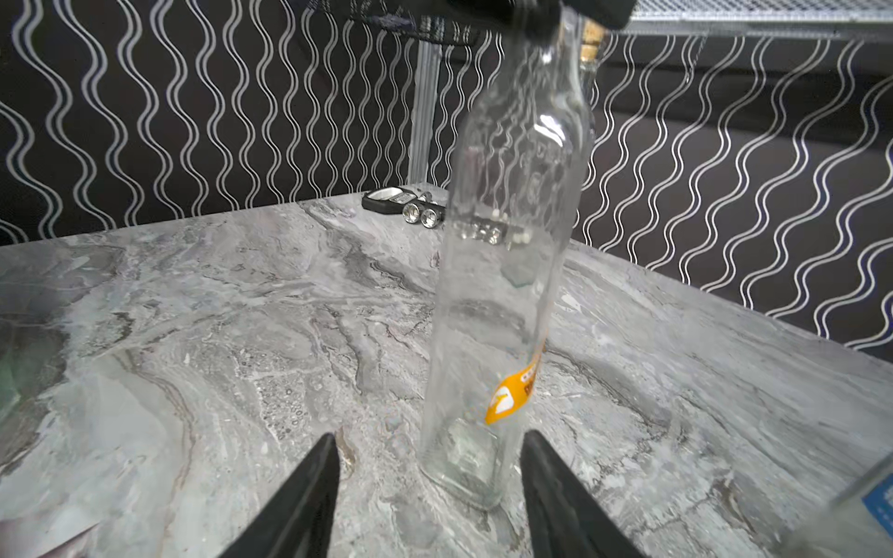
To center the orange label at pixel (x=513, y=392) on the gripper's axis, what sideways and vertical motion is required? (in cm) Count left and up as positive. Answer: -3.8, -2.7
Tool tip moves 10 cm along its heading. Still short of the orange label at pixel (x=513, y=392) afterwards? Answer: No
